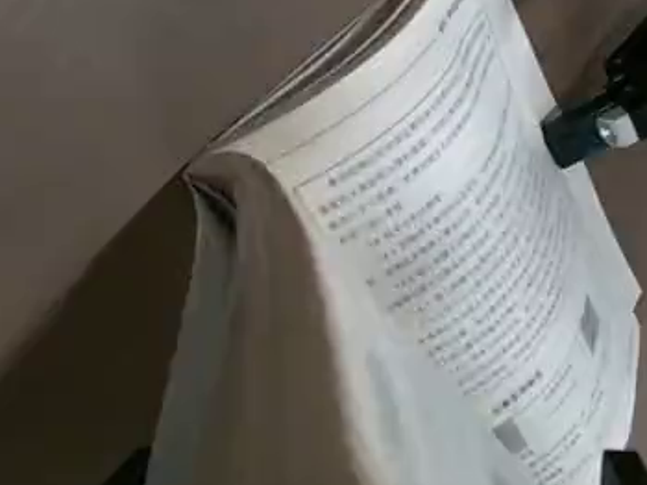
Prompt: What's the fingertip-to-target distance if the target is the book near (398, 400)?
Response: 1.6 centimetres

